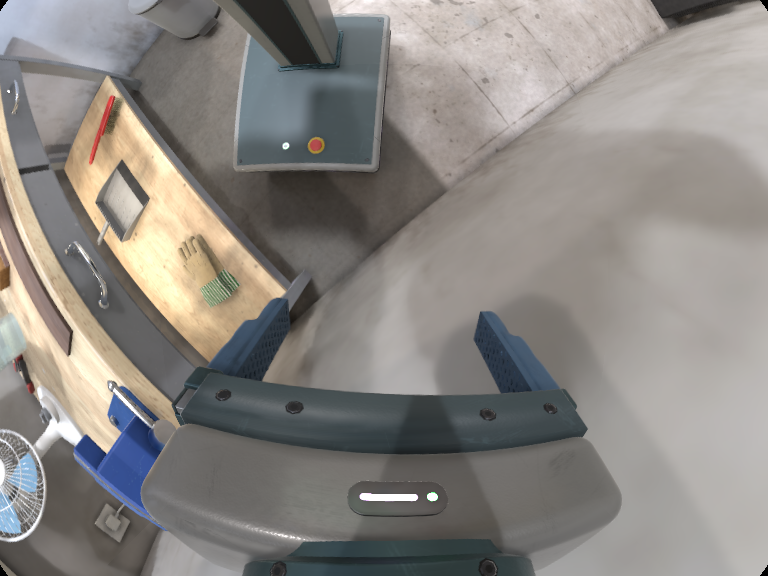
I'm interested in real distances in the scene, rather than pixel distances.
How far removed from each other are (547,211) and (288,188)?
2.980ft

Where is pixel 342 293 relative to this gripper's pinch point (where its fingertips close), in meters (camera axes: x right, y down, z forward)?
(-0.136, -0.001, 0.763)

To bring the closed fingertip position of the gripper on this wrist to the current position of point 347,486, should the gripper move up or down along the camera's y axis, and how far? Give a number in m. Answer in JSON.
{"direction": "down", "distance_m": 0.020}

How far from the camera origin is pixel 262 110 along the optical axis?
0.66 m

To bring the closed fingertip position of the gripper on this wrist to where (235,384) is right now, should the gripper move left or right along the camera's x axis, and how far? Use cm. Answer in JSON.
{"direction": "left", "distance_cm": 4.2}

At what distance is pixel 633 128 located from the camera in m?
0.32

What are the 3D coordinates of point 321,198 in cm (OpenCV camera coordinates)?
(-23.3, -33.4, 101.3)

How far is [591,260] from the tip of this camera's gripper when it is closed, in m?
0.23

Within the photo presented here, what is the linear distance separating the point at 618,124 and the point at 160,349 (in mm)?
980

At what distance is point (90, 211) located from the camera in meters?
0.74

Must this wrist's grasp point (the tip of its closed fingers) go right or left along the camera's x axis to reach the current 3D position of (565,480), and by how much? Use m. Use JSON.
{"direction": "right", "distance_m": 0.040}

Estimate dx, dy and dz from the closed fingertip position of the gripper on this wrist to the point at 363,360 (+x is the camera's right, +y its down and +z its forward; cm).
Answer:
(-3.3, 9.7, 28.2)

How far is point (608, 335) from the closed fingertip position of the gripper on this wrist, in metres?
0.17

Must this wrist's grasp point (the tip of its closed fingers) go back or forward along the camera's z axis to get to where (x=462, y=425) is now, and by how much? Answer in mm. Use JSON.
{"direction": "back", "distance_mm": 99}

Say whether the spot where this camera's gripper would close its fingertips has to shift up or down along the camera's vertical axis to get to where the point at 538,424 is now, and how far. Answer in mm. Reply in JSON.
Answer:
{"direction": "down", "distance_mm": 18}

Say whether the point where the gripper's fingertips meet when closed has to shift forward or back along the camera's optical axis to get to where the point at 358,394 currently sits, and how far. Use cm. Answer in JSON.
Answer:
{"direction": "back", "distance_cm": 9.0}

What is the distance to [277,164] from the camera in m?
0.73

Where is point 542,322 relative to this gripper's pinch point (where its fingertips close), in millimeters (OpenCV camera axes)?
(147, 13, 74)

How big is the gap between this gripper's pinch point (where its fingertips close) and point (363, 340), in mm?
355

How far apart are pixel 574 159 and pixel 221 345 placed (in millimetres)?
1222
